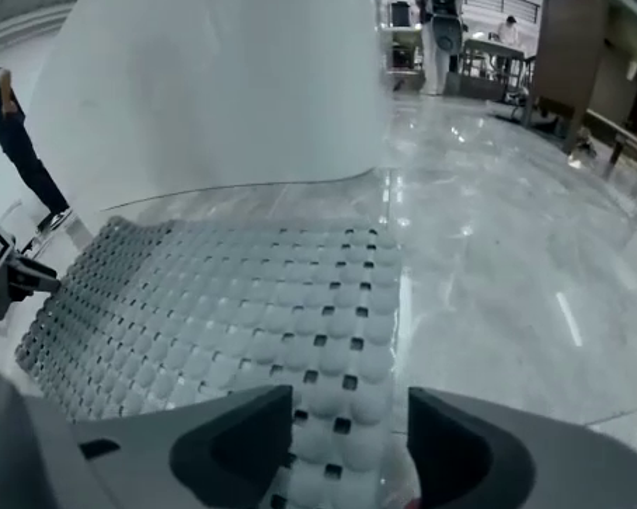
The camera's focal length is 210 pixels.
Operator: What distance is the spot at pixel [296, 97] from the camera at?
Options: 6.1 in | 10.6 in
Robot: 10.6 in
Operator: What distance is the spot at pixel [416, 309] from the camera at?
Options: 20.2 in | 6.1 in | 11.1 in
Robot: 6.1 in
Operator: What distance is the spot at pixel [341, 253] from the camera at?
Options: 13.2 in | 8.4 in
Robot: 8.4 in
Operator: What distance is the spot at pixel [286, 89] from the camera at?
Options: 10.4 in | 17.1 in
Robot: 10.4 in
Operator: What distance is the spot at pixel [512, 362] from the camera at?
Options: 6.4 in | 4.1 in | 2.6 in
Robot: 4.1 in
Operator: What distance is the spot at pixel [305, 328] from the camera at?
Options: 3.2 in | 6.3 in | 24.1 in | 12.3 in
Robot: 6.3 in
